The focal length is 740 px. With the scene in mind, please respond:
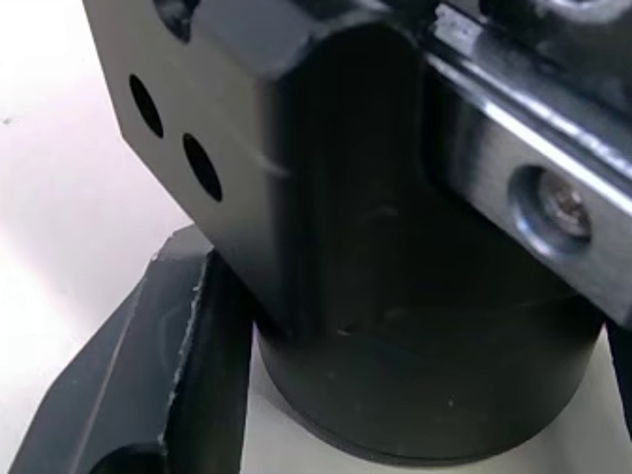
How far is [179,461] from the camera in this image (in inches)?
2.37

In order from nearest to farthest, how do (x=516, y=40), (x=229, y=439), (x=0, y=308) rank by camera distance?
(x=516, y=40) → (x=229, y=439) → (x=0, y=308)

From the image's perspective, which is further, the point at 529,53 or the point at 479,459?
the point at 479,459

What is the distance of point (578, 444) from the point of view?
3.74 inches

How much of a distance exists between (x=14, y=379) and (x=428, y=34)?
7.6cm

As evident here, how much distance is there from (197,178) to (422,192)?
2.0cm

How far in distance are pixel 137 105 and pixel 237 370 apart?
0.094ft

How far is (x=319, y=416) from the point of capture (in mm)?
93

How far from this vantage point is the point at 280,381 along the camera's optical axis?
95 mm

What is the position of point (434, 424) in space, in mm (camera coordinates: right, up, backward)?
(13, -21, -84)

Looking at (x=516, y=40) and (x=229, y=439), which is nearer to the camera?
(x=516, y=40)

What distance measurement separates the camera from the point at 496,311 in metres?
0.070

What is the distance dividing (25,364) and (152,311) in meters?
0.042

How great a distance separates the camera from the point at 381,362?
76 millimetres

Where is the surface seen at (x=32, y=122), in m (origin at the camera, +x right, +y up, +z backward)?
(-0.050, 0.020, -0.131)

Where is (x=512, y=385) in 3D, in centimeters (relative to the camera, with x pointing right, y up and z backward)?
(2.2, -1.6, -8.0)

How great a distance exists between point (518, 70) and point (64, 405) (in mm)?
46

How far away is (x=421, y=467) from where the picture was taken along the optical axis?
0.308 feet

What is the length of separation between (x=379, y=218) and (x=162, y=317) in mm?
23

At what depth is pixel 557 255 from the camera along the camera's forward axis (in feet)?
0.170

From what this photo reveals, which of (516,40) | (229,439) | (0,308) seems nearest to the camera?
(516,40)

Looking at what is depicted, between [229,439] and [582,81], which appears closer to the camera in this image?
[582,81]

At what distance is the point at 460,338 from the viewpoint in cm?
7.3
